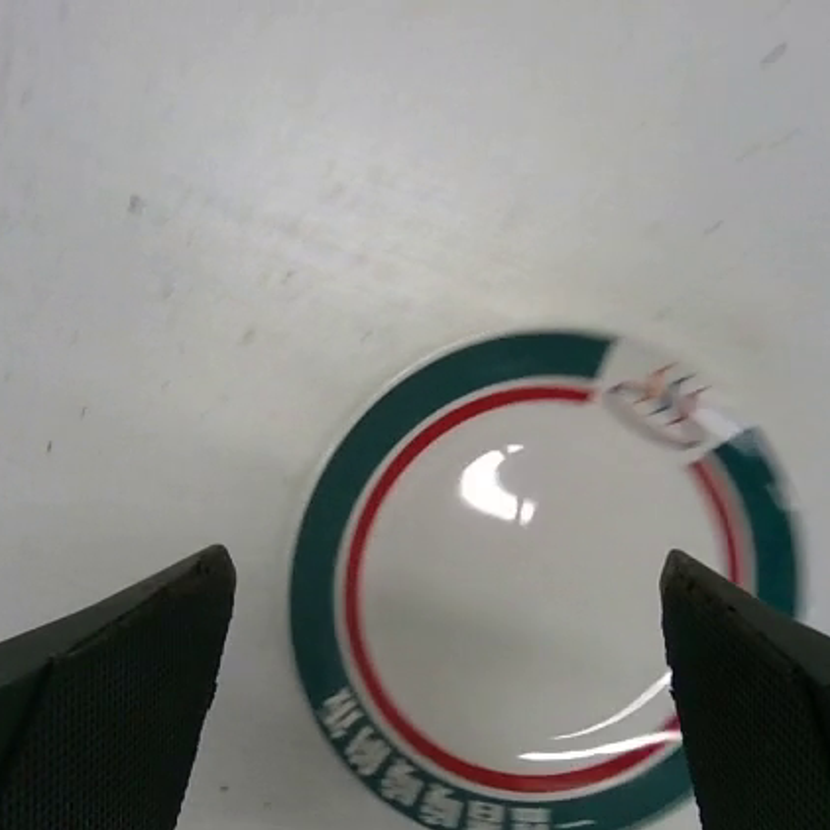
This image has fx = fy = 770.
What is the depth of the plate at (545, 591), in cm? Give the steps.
Physical span: about 20.2 cm
Edge pixels: (396, 808), (664, 368)
Apparent span = sqrt((664 - 396)^2 + (808 - 368)^2) = 515 px
Distance from the camera = focal length * physical span / apparent span = 770 * 20.2 / 515 = 30.2 cm
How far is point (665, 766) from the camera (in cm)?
31.7
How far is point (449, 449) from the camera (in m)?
0.292
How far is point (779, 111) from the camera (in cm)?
30.1
